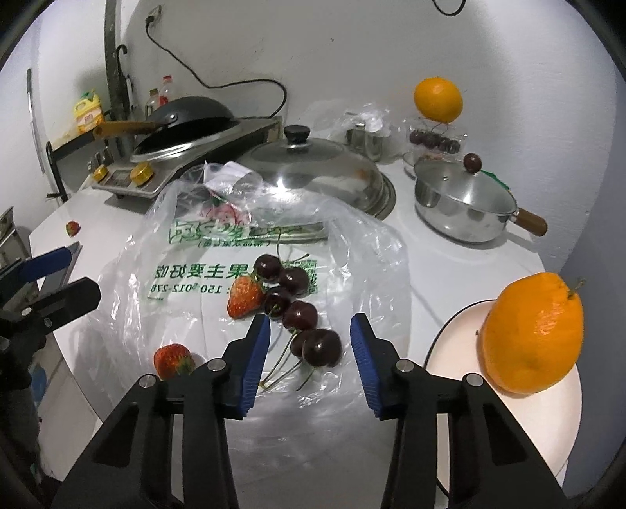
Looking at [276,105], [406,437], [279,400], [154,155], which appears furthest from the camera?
[276,105]

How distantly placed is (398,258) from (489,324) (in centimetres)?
9.3

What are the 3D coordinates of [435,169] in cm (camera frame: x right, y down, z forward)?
(18.9, -13.1, 31.1)

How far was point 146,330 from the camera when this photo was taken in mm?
189

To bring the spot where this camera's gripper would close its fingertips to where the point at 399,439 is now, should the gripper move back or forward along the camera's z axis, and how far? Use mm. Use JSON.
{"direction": "back", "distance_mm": 83}

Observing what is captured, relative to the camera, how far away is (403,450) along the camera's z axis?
0.041 m

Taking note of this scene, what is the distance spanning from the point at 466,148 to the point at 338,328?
0.549 m

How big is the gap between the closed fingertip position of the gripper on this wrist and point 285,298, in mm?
71

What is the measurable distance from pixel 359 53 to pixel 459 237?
48.6cm

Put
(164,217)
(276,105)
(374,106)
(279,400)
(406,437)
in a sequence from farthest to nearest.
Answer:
(276,105), (374,106), (164,217), (279,400), (406,437)

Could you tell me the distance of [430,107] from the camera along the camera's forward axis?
32.4cm

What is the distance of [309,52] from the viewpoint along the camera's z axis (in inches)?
17.80

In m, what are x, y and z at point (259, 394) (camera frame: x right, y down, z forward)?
(-0.037, 0.103, 0.155)

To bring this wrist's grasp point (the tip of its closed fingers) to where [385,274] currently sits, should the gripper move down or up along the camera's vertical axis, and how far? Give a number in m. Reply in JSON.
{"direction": "up", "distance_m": 0.023}

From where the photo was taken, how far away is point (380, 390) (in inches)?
2.64

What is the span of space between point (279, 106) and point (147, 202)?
43.6cm

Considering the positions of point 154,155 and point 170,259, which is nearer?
point 170,259

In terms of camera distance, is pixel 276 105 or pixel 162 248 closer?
pixel 162 248

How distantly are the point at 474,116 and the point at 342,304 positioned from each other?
1.804ft

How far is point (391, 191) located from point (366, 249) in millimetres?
236

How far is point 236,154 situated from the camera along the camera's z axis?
45.2 cm

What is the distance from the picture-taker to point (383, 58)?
0.402 metres

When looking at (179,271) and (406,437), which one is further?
(179,271)

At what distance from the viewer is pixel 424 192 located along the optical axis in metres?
0.284

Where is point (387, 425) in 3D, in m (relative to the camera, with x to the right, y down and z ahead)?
(0.055, 0.121, 0.135)

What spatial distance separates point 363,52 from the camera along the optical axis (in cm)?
40.9

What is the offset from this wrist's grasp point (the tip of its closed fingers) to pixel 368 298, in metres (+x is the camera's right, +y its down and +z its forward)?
(0.038, -0.008, 0.028)
